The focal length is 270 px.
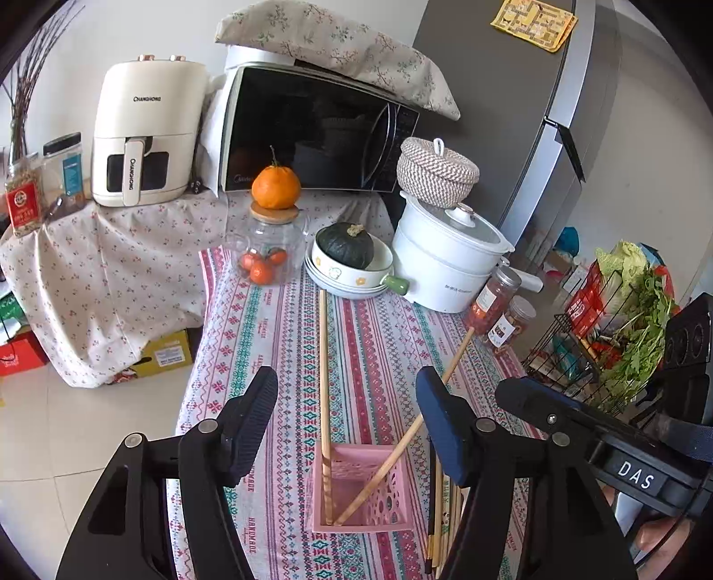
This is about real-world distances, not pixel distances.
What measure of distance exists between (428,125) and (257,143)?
602mm

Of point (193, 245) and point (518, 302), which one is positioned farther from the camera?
point (193, 245)

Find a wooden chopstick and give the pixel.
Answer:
(324, 401)

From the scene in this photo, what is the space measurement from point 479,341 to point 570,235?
8.086 feet

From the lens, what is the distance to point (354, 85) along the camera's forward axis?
431 millimetres

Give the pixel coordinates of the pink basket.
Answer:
[356, 524]

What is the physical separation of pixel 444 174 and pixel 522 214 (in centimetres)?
32.6

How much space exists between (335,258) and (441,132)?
0.61 meters

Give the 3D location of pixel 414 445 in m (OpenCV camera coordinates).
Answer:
(0.085, 0.188, 0.313)

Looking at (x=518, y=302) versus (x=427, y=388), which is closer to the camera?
(x=427, y=388)

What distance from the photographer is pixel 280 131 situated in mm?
430

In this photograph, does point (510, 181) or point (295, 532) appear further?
point (510, 181)

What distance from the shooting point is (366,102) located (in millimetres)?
476

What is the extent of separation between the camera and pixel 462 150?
0.67 m

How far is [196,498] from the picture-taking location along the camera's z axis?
4.5 centimetres

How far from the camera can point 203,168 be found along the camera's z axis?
0.47 m

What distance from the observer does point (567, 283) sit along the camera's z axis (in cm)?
206.8

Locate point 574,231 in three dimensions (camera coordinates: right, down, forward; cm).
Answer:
(218.7, -67.1, 190.8)

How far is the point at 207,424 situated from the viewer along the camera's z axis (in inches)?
2.85
